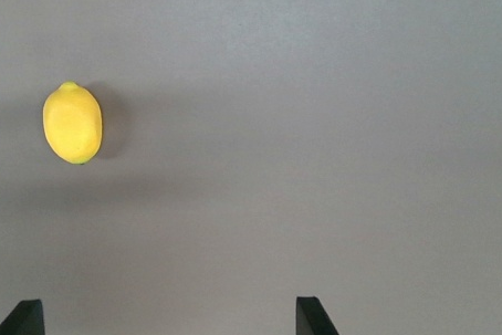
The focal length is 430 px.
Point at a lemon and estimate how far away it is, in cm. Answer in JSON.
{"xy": [71, 108], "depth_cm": 44.7}
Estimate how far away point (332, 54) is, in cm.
48.9
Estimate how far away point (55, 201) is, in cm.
52.7
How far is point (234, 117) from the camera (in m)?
0.505
